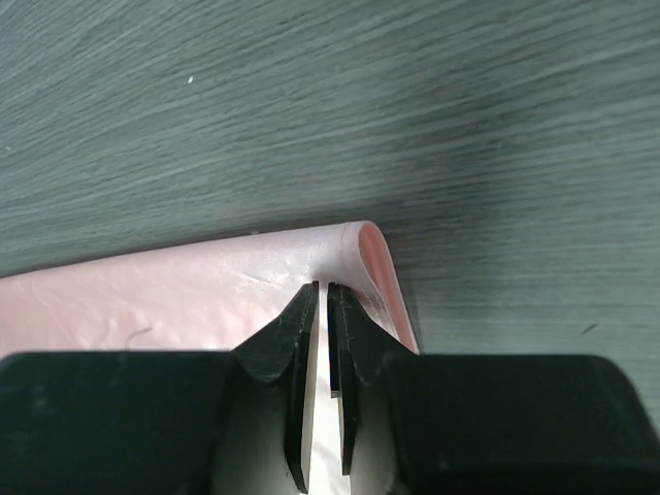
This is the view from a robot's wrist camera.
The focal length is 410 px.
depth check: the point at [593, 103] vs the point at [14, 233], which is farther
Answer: The point at [14, 233]
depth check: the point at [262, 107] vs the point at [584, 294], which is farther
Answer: The point at [262, 107]
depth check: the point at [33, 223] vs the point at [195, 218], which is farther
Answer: The point at [33, 223]
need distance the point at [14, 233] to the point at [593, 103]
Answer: About 329 mm
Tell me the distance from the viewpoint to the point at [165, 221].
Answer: About 195 mm
